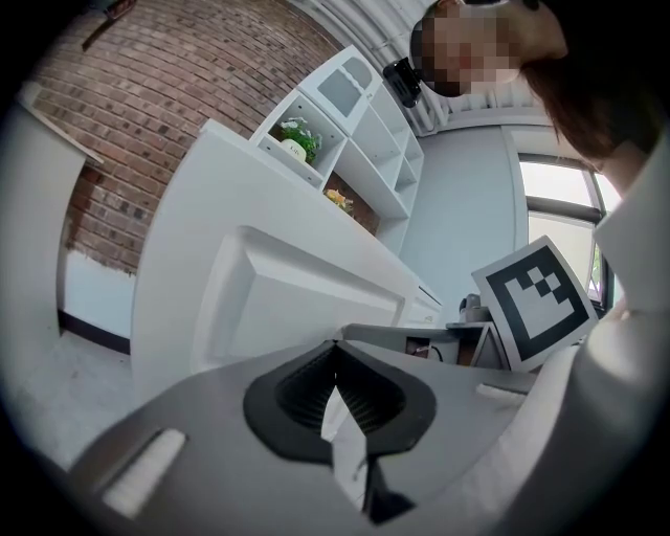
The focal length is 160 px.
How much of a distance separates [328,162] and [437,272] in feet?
3.476

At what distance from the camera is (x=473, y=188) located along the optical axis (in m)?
1.019

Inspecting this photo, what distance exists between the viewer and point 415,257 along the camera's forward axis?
1235 millimetres

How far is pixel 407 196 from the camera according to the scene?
42.11 inches

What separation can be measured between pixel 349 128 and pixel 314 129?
14.7 cm

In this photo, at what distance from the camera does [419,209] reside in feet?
4.345

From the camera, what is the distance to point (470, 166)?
1068 mm

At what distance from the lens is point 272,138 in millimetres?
396

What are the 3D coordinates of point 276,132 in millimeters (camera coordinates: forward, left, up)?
(509, 235, 537)

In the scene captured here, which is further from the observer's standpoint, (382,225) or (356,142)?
(382,225)

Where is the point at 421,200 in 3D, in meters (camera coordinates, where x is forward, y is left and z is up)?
(1.333, -0.819, 0.611)

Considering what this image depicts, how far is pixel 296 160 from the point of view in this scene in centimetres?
47.2

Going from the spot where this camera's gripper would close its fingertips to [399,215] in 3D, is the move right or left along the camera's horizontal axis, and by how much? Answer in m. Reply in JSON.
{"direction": "right", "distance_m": 0.456}

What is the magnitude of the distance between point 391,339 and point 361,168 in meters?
0.855

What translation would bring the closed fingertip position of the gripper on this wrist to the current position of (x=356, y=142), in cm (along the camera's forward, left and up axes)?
(80.0, -13.7, 87.8)

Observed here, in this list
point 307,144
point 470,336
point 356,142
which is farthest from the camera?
point 356,142

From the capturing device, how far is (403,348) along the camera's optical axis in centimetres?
10.5

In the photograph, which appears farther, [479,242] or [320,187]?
[479,242]

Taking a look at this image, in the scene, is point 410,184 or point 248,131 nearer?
point 248,131

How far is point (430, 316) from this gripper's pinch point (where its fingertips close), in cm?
61.8

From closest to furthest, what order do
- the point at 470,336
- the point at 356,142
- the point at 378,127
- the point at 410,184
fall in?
the point at 470,336 < the point at 378,127 < the point at 356,142 < the point at 410,184

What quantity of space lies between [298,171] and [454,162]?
1.624m

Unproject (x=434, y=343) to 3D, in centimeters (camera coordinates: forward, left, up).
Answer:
(9.0, -6.8, -5.4)

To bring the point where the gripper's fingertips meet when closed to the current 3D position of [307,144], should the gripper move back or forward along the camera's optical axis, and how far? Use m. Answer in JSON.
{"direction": "forward", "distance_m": 0.407}

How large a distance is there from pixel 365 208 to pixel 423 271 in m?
0.670

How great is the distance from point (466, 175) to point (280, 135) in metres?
1.565

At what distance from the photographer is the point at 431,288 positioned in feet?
3.523
